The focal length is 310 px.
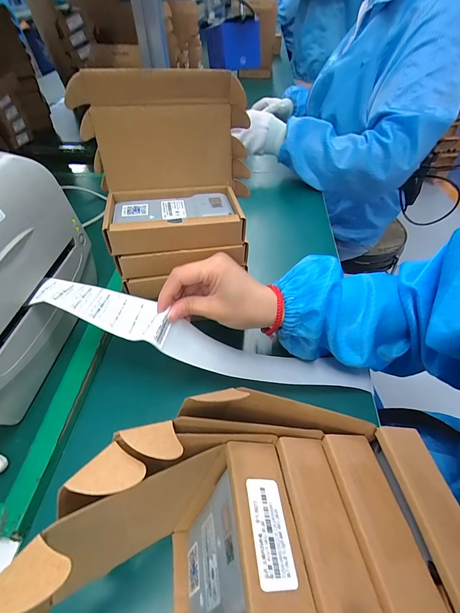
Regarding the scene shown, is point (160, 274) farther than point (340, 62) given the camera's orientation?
No

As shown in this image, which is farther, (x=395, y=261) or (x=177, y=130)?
(x=395, y=261)

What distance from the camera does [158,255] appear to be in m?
0.306

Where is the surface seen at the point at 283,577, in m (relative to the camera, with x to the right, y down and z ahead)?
(0.021, 0.105, 0.121)

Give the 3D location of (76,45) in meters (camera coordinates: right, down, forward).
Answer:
(-0.342, -0.582, 0.694)

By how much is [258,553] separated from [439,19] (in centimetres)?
69.1

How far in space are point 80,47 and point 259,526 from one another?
3.102 feet

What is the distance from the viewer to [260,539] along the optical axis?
0.420 feet

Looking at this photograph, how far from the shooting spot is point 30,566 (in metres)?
0.100

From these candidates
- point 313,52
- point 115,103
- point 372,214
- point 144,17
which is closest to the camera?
point 115,103

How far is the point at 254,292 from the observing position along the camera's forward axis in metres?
0.284

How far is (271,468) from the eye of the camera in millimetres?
154

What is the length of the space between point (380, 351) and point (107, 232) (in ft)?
1.018

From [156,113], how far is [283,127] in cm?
39.8

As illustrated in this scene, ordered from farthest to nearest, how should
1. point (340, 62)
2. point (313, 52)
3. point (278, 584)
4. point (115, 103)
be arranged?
point (313, 52) > point (340, 62) > point (115, 103) > point (278, 584)

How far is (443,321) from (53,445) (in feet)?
1.161

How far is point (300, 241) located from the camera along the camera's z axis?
76.4 centimetres

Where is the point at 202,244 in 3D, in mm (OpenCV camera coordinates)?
(-28, -61, 309)

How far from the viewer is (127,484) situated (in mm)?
122

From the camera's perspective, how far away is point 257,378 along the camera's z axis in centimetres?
31.2

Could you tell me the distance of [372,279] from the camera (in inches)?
13.29

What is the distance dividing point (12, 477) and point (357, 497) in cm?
27.0

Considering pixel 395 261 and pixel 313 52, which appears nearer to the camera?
pixel 395 261
